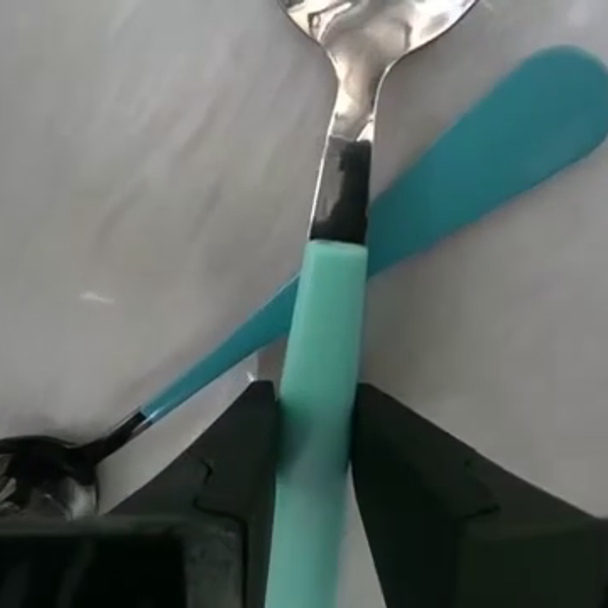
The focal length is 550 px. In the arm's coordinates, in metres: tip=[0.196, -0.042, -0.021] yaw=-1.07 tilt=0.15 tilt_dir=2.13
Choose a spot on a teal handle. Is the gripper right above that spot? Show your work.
Teal handle: pixel (320, 397)
Where the gripper would land: (315, 404)
Offset right in the picture ≈ 0.002 m
Offset up in the picture ≈ 0.010 m
Picture right, in the arm's axes = (cos(yaw), sin(yaw)) = (cos(-1.07), sin(-1.07)) = (0.480, -0.877)
Picture up, in the arm's axes = (-sin(yaw), cos(yaw)) = (0.877, 0.480)
Move = offset right × picture right + offset up × picture up = 0.002 × (0.480, -0.877) + 0.010 × (0.877, 0.480) = (0.010, 0.003) m
Goal = tip + move = (0.196, -0.042) + (0.010, 0.003) = (0.206, -0.039) m
Length of the move = √(0.010² + 0.003²) = 0.010 m
Lined up (within 0.02 m)? 0.010 < 0.02, so yes
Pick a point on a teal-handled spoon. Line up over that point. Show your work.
Teal-handled spoon: pixel (326, 321)
Where the gripper would land: (315, 404)
Offset right in the picture ≈ 0.002 m
Offset up in the picture ≈ 0.023 m
Picture right, in the arm's axes = (cos(yaw), sin(yaw)) = (cos(-1.07), sin(-1.07)) = (0.480, -0.877)
Picture up, in the arm's axes = (-sin(yaw), cos(yaw)) = (0.877, 0.480)
Move = offset right × picture right + offset up × picture up = 0.002 × (0.480, -0.877) + 0.023 × (0.877, 0.480) = (0.021, 0.009) m
Goal = tip + move = (0.196, -0.042) + (0.021, 0.009) = (0.217, -0.033) m
Length of the move = √(0.021² + 0.009²) = 0.023 m
Lined up to begin with (within 0.02 m)? 0.023 ≥ 0.02, so no
